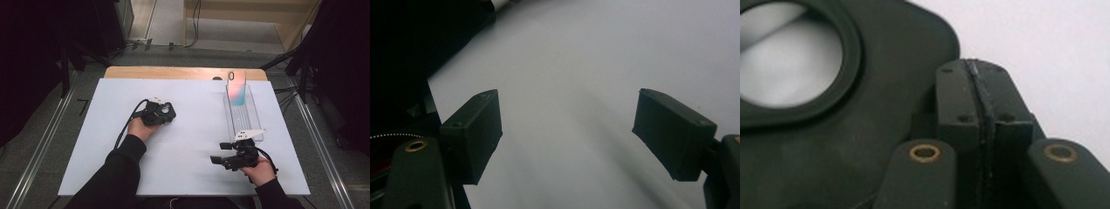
* **the surface at (1071, 70) distance to camera:** 130 millimetres.
* **the surface at (1037, 20) to the surface at (1034, 183) straight line:** 82 millimetres.
* **the surface at (1096, 168) depth estimate:** 68 millimetres.
* **viewer distance to the surface at (1020, 149):** 77 millimetres.
* **the surface at (939, 156) depth value:** 71 millimetres.
